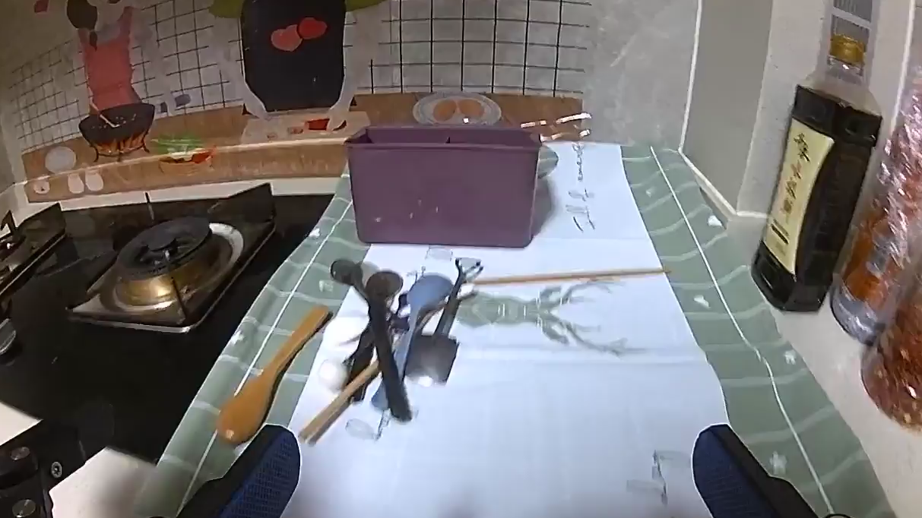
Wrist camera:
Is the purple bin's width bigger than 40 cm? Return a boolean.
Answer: False
